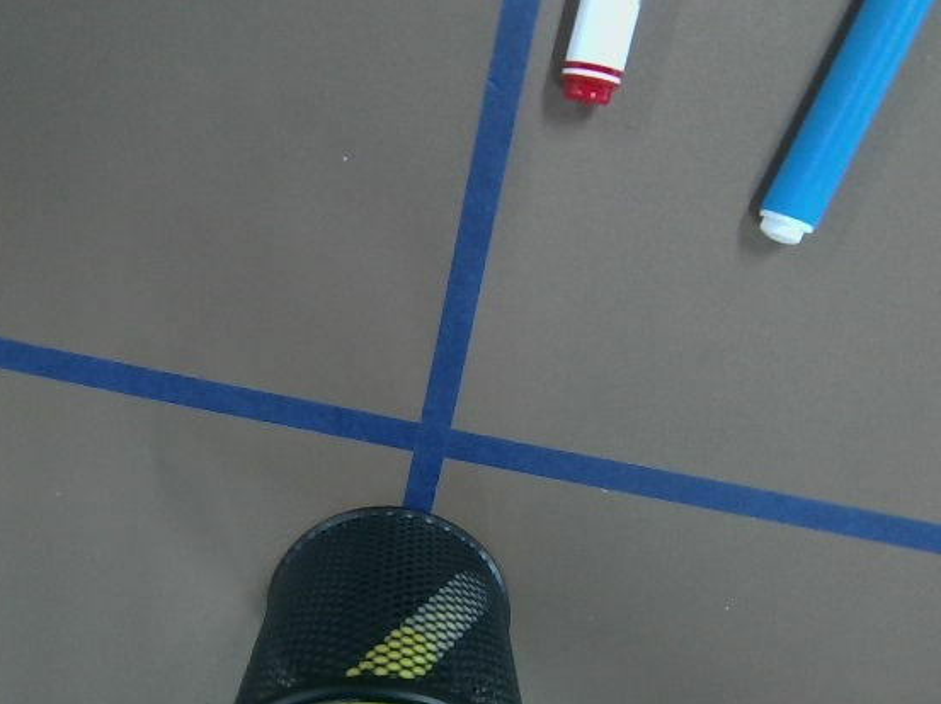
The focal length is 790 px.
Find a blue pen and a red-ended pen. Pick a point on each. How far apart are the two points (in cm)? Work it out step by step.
Blue pen: at (882, 33), depth ≈ 20.2 cm
Red-ended pen: at (594, 82), depth ≈ 20.7 cm
Offset across the image ≈ 7.4 cm
Depth offset = 20.7 - 20.2 = 0.5 cm
Total distance = sqrt(offset across the image^2 + depth offset^2) = sqrt(7.4^2 + 0.5^2) = 7.4 cm
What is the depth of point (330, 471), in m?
0.25
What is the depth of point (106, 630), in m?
0.28
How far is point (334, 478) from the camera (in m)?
0.26
